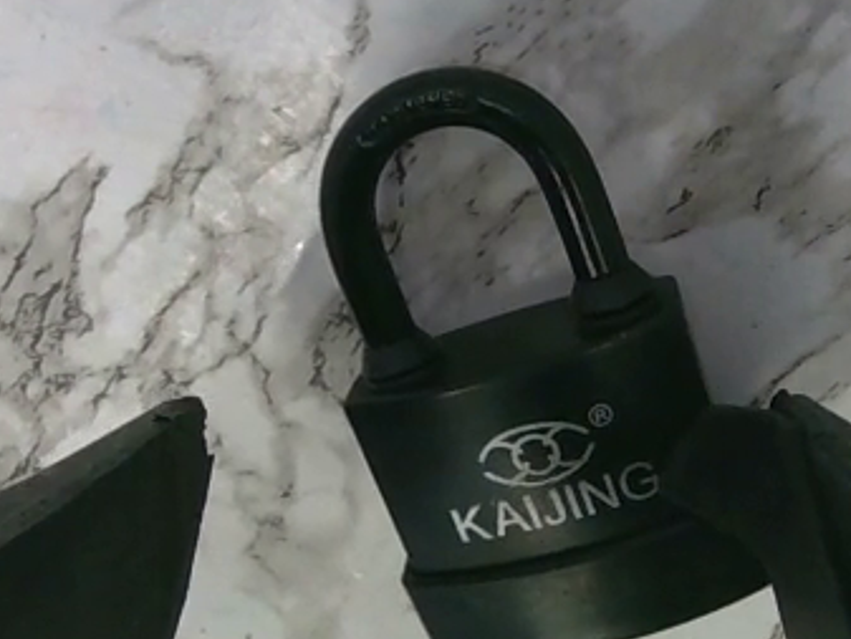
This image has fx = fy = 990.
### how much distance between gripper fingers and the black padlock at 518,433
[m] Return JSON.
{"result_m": 0.009}

